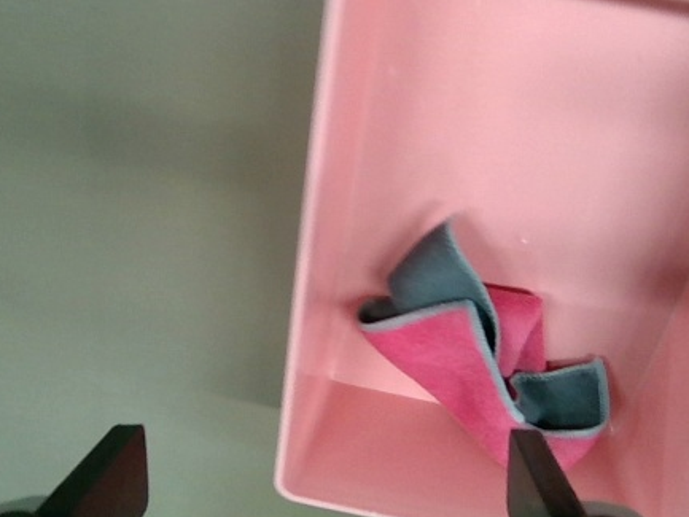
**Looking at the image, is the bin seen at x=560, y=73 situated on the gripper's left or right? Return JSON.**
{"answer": "right"}

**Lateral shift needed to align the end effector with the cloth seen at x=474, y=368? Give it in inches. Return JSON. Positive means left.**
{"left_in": -2.9}

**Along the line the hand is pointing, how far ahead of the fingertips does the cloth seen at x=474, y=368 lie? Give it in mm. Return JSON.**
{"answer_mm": 209}

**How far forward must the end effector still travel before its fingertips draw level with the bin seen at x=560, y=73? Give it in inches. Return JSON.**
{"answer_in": 7.5}

